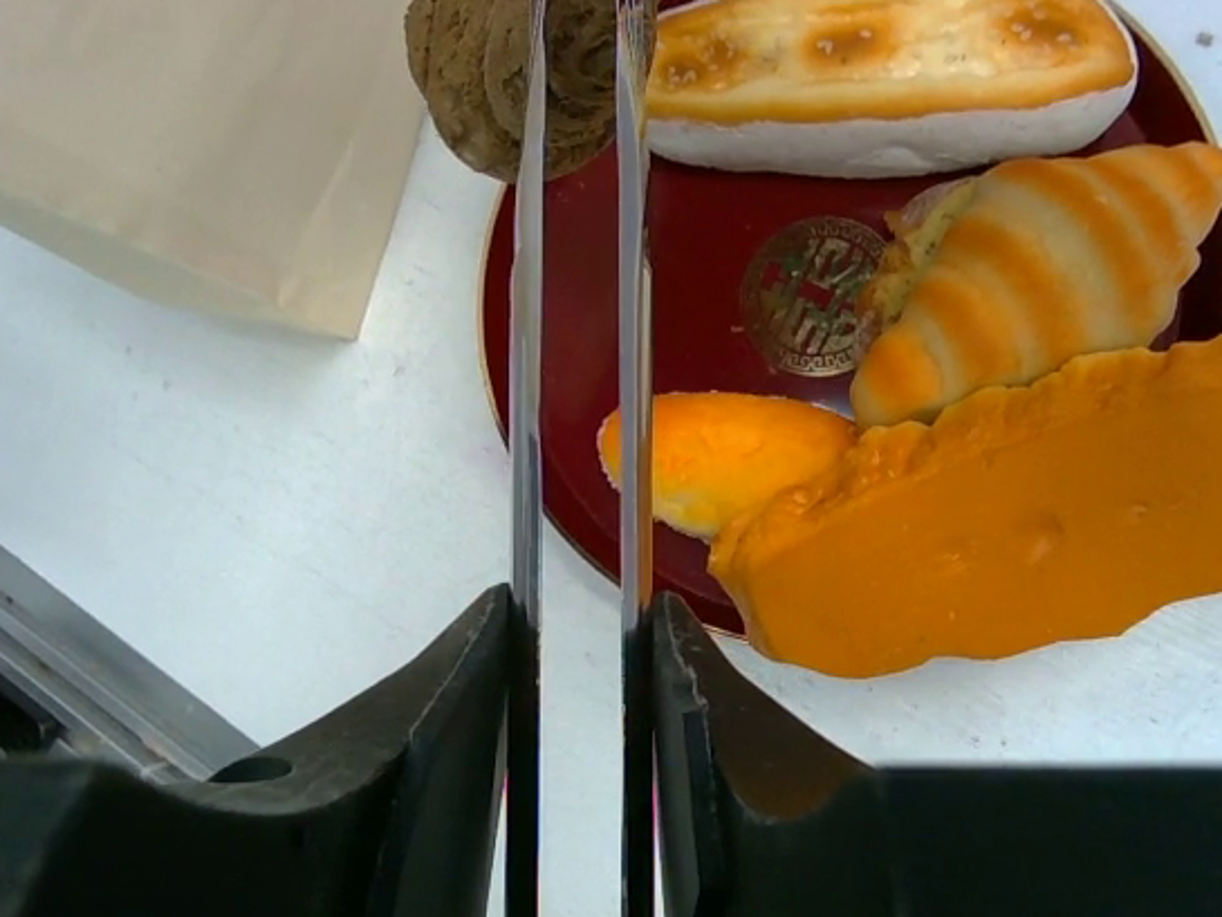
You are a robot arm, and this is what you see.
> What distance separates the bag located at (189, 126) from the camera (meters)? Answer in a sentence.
The bag located at (189, 126) has a depth from the camera of 0.305 meters.
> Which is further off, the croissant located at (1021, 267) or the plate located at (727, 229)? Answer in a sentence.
Of the croissant located at (1021, 267) and the plate located at (727, 229), the one farther from the camera is the plate.
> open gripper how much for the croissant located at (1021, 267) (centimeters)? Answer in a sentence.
The estimated width of the croissant located at (1021, 267) is 7.3 centimeters.
